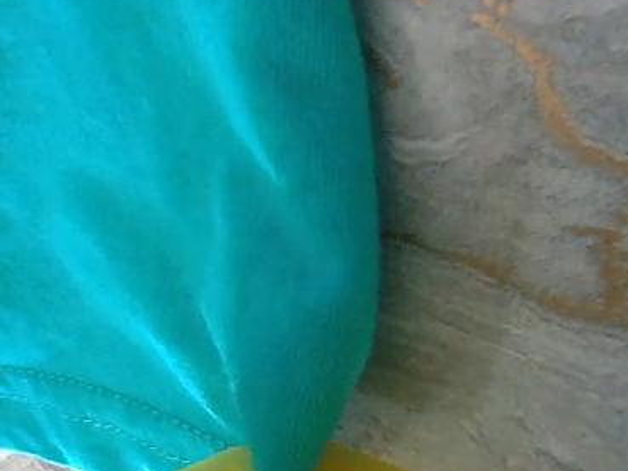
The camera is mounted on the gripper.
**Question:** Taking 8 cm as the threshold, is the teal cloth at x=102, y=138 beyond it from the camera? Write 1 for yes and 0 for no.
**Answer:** 1

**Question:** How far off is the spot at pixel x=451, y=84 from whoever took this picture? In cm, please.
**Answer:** 6.3 cm.

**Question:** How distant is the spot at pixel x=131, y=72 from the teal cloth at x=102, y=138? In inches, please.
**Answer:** 0.5 in.

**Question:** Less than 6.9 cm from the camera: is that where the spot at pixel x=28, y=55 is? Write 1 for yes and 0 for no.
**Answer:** 0

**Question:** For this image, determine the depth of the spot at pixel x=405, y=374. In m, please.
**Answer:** 0.083 m.

